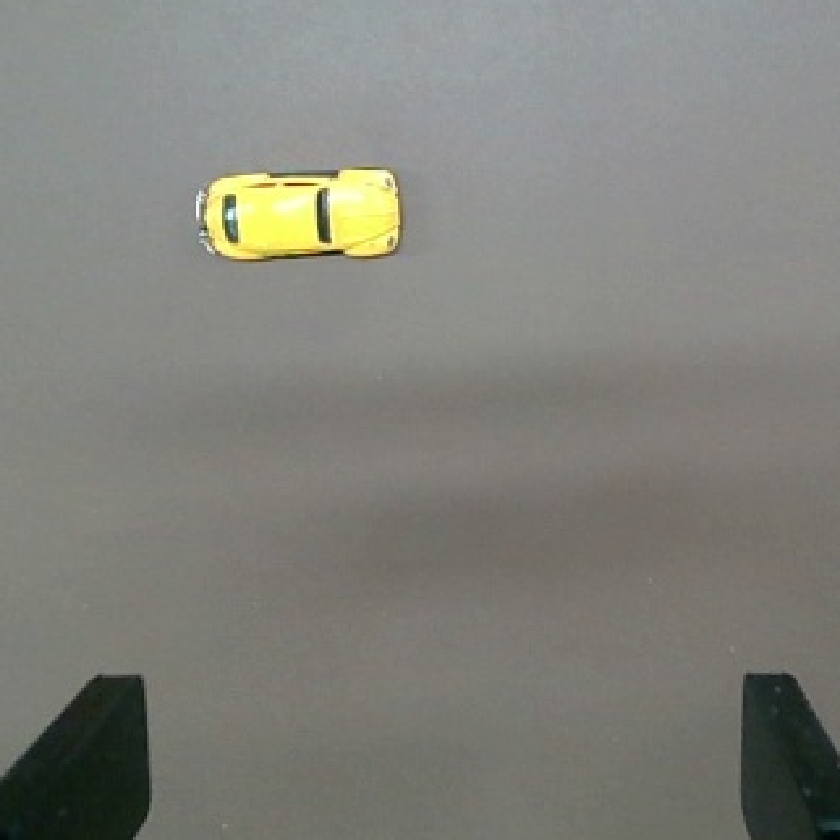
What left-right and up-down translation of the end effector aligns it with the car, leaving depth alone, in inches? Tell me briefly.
Move 5.0 in to the left and 3.3 in up.

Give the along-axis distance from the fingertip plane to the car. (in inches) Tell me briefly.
15.1 in or so.

